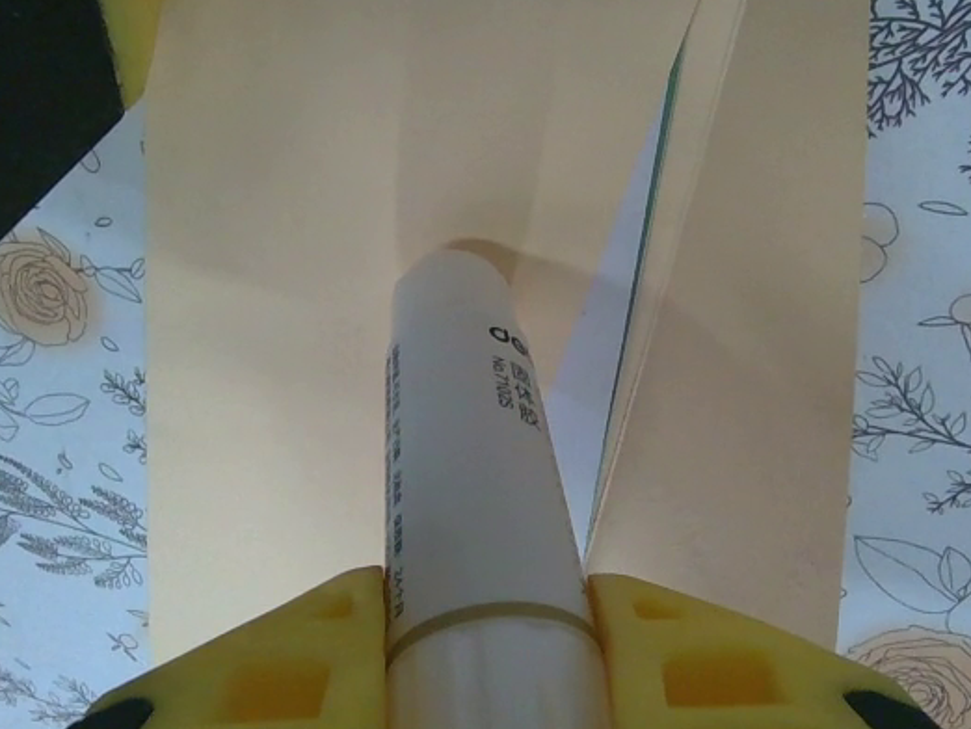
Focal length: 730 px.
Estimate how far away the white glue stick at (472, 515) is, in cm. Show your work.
Physical span ≈ 2.2 cm
Edge pixels: (388, 519), (566, 512)
Apparent span = √((566 − 388)² + (519 − 512)²) = 178 px
Depth = focal length × physical span / apparent span = 730 × 2.2 / 178 = 9.0 cm
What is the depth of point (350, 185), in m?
0.14
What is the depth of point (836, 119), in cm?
12.3
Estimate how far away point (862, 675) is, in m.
0.07
